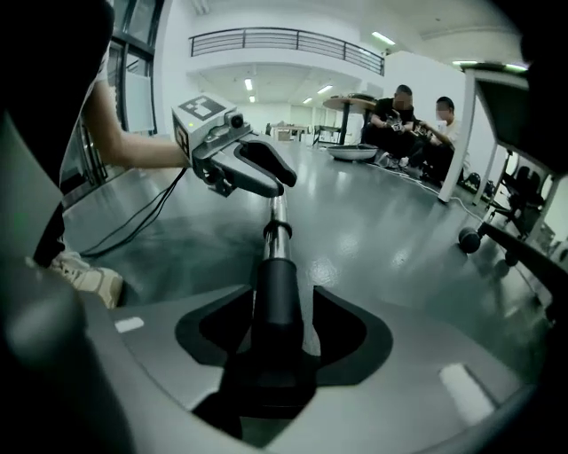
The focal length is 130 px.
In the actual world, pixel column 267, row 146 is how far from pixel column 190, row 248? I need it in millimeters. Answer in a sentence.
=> Pixel column 267, row 146 and pixel column 190, row 248 are 233 millimeters apart.
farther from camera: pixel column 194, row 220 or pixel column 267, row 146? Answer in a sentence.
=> When pixel column 194, row 220 and pixel column 267, row 146 are compared by camera distance, the farther is pixel column 194, row 220.
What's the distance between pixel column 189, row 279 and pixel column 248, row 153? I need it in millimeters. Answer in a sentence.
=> As the crow flies, pixel column 189, row 279 to pixel column 248, row 153 is 219 millimeters.
